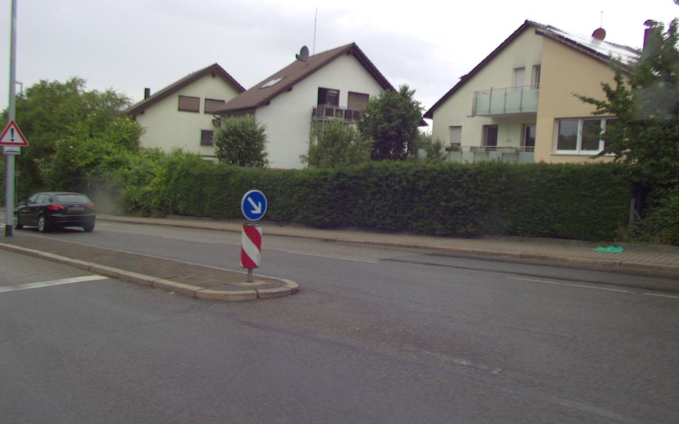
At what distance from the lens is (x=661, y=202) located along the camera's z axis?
13.7 metres

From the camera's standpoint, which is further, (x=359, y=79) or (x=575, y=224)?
(x=359, y=79)

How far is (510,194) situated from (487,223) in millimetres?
1112

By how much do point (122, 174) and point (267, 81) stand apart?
55.0 ft

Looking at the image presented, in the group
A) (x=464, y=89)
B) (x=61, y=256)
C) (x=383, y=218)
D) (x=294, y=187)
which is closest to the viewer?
(x=61, y=256)

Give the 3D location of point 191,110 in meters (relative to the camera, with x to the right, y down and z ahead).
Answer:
(-13.73, -9.13, 49.01)

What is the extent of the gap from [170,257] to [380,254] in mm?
5114

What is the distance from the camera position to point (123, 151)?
1418 inches

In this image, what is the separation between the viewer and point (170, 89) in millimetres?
51812

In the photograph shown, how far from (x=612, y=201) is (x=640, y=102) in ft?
7.83

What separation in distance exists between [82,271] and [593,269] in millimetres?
9987

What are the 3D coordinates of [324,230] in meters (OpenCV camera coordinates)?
(-0.55, 0.64, 19.62)

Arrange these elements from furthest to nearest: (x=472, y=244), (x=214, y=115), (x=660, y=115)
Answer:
(x=214, y=115), (x=472, y=244), (x=660, y=115)

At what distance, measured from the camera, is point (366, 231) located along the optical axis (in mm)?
18274

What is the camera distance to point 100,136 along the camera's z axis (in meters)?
37.0

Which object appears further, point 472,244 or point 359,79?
point 359,79

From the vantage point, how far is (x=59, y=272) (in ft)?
32.5

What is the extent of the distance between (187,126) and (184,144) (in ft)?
5.64

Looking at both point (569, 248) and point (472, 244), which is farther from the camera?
point (472, 244)

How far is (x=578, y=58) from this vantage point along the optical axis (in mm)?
21054

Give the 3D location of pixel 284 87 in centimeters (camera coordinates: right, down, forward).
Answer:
(-381, -834, 3624)

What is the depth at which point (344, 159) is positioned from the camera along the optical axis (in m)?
22.1

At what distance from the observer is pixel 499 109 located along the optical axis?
25199mm
